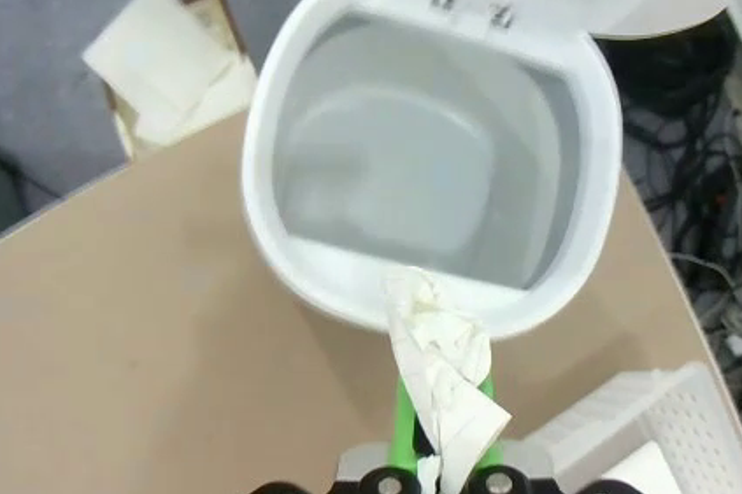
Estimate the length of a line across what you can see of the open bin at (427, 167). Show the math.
Physical size ≈ 13.2 cm
Edges: (282, 27), (619, 172)
Size in pixels = sqrt((619 - 282)^2 + (172 - 27)^2) = 367 px
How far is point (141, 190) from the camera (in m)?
0.313
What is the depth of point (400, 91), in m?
0.350
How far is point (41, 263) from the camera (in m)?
0.294
